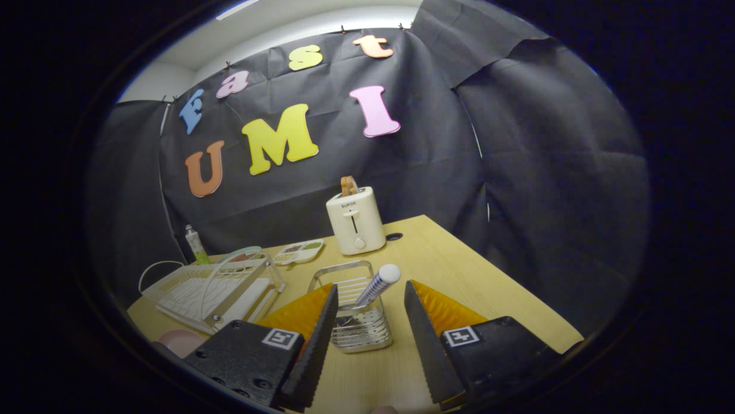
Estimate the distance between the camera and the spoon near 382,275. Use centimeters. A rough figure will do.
8cm
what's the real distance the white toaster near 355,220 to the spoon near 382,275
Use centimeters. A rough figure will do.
36cm
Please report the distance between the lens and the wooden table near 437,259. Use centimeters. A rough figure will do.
32cm
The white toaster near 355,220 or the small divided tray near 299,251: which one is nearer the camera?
The white toaster
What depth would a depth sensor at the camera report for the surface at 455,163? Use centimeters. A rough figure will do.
73cm
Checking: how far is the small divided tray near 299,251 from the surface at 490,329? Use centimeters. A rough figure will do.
57cm
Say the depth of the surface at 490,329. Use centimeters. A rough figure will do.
6cm
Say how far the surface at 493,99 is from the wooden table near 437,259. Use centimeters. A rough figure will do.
69cm
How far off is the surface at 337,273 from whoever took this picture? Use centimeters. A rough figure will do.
37cm
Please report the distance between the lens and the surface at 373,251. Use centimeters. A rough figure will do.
45cm
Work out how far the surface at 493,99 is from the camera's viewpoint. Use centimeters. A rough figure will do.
48cm
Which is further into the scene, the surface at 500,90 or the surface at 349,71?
The surface at 349,71
